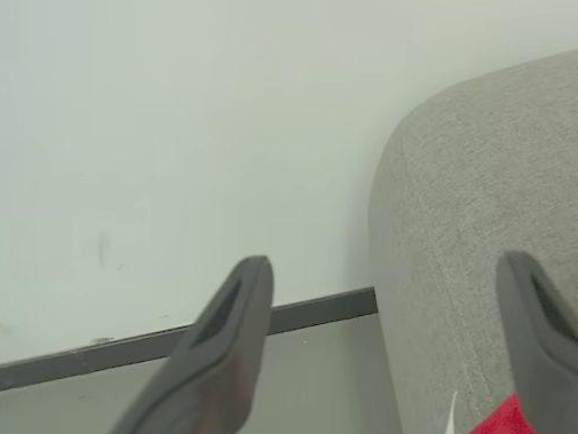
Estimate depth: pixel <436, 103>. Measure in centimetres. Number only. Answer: 39.2
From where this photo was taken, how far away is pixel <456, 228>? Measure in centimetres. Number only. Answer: 29.1
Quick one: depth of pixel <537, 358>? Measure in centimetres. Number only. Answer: 8.0
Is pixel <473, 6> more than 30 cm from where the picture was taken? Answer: Yes.
